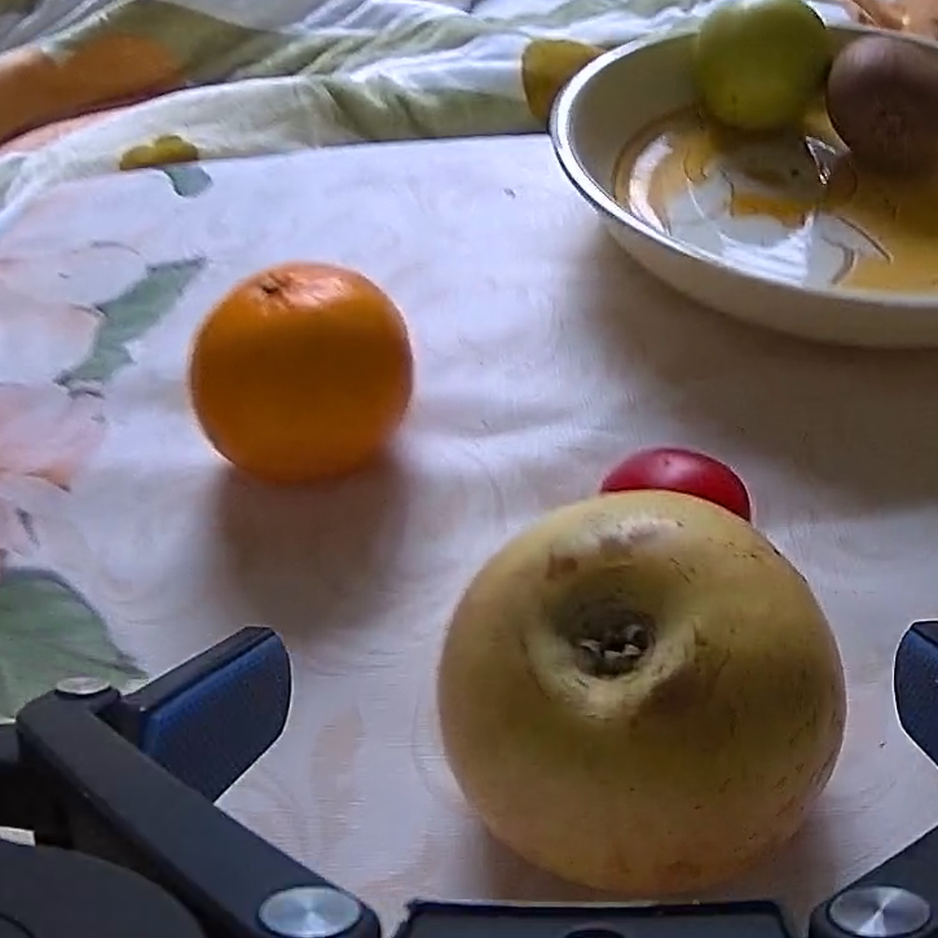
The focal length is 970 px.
Tell me the width of the large yellow pear-like fruit at (641, 683) in the real world.
Options: 0.6 inches | 1.3 inches | 2.6 inches
-> 2.6 inches
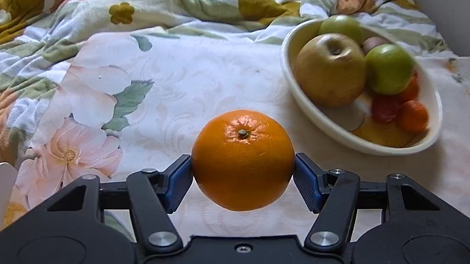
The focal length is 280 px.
Tell me the width of the round orange at (242, 153) in the real world.
Options: 2.0 inches | 2.8 inches
-> 2.0 inches
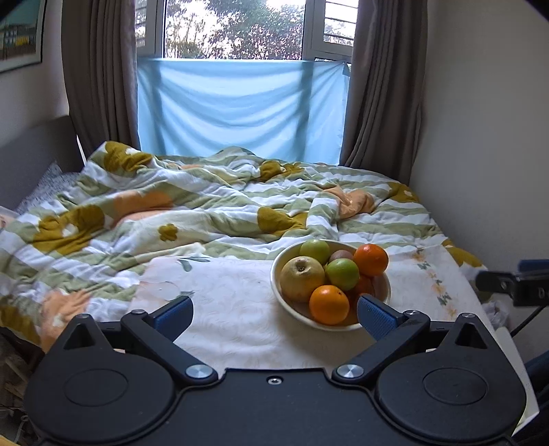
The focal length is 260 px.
Tell me the width of the big orange at (328, 304) in the real world.
Options: 3.4 inches | 2.2 inches | 5.1 inches | 1.4 inches
-> 2.2 inches
